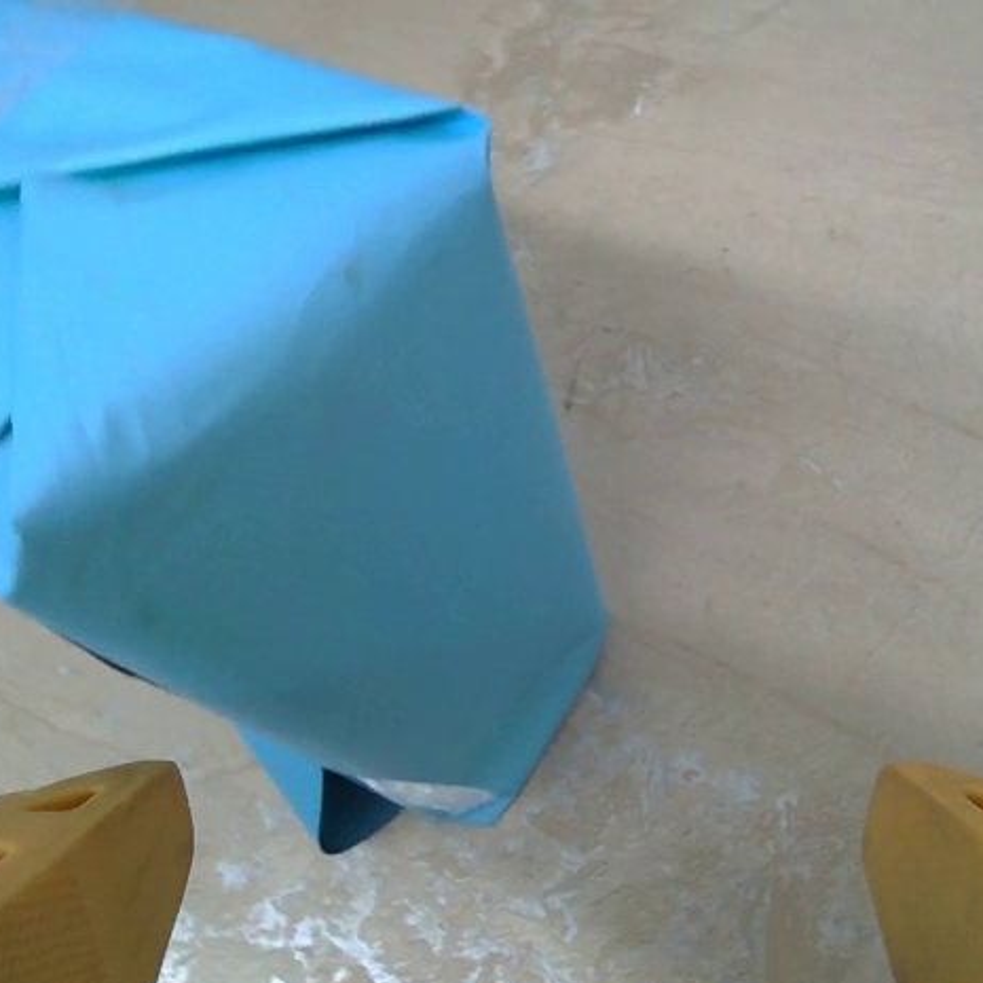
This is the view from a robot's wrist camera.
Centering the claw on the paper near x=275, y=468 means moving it 2.9 centimetres left and 3.3 centimetres up.
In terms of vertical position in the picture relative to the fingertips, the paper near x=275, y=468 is further up.
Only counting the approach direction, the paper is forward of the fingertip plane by 1.8 centimetres.
